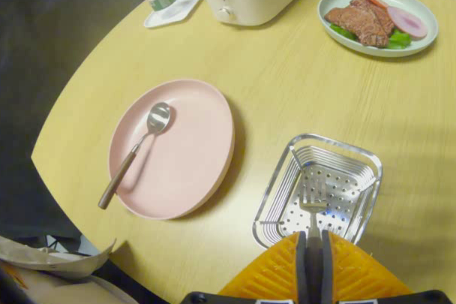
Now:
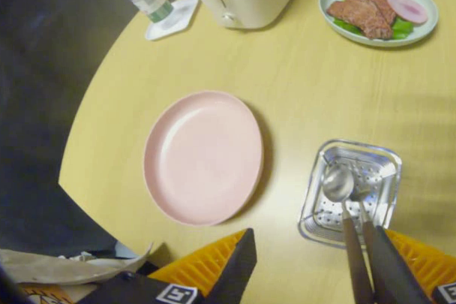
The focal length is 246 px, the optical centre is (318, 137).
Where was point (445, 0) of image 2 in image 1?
[447, 18]
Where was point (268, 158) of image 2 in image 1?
[238, 156]
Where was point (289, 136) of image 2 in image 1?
[264, 137]
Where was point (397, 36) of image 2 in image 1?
[393, 47]
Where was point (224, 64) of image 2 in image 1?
[212, 58]
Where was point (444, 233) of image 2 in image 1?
[422, 257]
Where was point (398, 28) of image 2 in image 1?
[395, 40]
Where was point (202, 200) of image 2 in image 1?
[161, 191]
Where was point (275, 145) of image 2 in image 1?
[248, 144]
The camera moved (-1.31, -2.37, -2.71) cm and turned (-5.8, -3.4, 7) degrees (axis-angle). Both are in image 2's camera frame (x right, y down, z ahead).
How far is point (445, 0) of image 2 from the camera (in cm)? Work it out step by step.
In image 1: (447, 18)
Lens distortion: too large to triangulate
Depth ~ 37.6 cm
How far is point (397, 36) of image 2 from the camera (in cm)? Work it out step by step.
In image 1: (393, 47)
Lens distortion: too large to triangulate
Depth ~ 34.1 cm
